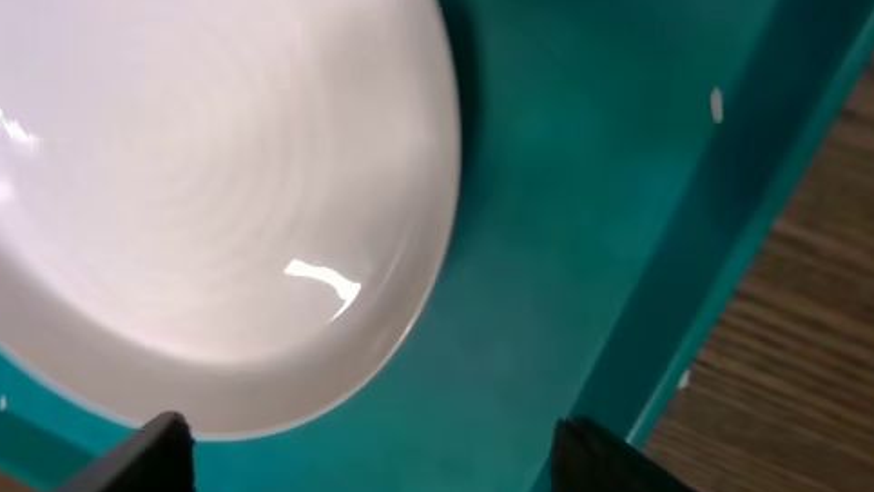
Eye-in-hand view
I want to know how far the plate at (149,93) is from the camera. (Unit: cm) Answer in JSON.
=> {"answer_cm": 16.9}
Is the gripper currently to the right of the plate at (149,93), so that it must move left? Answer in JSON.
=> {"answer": true}
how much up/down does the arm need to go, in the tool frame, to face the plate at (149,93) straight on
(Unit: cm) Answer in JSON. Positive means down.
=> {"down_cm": -3.6}
